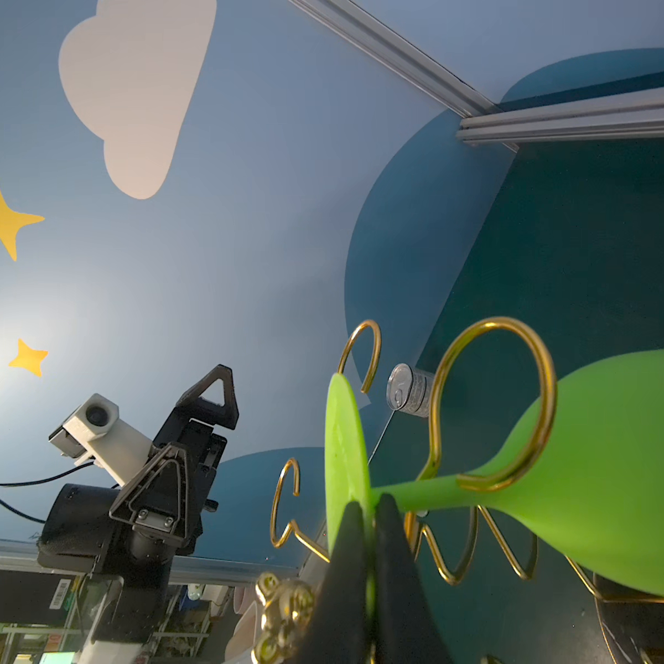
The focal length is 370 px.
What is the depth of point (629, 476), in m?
0.114
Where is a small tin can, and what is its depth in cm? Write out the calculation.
Location: (411, 381)
Edges: (388, 383), (430, 395)
Apparent size = √((430 − 388)² + (395 − 383)²) = 44 px
Real size ≈ 7.7 cm
Distance from the camera = focal length × real size / apparent size = 370 × 7.7 / 44 = 64.8 cm
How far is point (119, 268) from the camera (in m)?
0.599
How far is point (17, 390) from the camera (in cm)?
62.2
